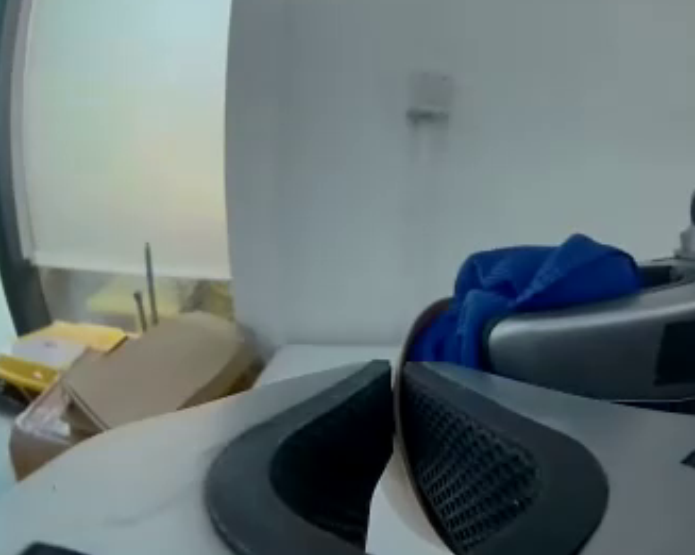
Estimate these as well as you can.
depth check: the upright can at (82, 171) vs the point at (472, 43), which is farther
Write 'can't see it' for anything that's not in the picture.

can't see it

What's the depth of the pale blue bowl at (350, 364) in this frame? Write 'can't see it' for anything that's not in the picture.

can't see it

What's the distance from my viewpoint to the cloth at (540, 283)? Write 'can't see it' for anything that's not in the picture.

about 101 millimetres

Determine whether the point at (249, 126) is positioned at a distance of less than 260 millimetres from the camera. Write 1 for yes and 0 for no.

0

